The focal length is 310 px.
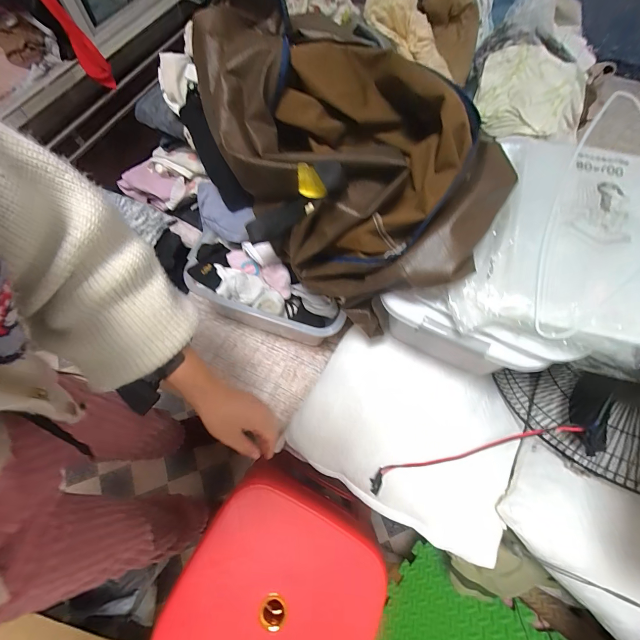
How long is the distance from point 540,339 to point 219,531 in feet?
1.840

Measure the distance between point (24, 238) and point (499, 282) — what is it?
0.469 meters

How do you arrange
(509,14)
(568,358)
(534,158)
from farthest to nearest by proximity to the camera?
(509,14) → (534,158) → (568,358)

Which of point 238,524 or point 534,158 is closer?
point 534,158

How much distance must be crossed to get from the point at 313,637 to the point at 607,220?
0.697m

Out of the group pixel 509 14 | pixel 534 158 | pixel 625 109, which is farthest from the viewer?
pixel 625 109

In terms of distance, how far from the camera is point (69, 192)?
0.275 metres

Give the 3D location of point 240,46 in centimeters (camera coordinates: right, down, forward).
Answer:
(-10.7, -36.7, 41.4)

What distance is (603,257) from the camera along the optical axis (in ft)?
1.156

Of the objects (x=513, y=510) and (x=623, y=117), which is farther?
(x=623, y=117)

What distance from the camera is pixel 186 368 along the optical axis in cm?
36.9

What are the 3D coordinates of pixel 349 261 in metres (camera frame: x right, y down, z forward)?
(0.042, -0.084, 0.445)

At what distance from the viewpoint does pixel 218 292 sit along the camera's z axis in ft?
1.900

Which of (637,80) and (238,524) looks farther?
(637,80)

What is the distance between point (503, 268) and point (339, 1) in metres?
0.657

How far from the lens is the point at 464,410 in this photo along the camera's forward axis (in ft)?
1.741

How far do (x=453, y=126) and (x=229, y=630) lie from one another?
30.51 inches

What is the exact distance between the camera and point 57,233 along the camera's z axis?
281mm

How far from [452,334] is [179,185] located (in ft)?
2.382

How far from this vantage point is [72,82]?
1076mm

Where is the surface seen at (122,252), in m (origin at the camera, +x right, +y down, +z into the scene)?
(-0.202, -0.069, 0.314)

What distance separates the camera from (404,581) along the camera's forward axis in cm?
73.0

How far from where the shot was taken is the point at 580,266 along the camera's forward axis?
1.160 ft
